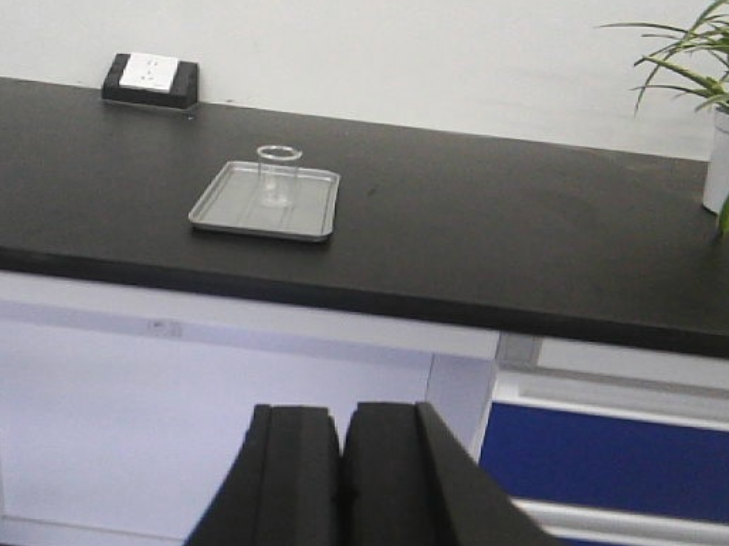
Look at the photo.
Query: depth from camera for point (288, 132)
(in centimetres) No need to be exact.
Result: about 115 cm
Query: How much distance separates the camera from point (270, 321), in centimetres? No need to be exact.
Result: about 64 cm
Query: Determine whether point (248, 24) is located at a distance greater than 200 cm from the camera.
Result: no
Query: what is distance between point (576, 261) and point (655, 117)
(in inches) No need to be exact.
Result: about 27 in
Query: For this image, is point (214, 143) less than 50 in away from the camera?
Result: yes
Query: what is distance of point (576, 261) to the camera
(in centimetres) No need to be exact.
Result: about 75 cm
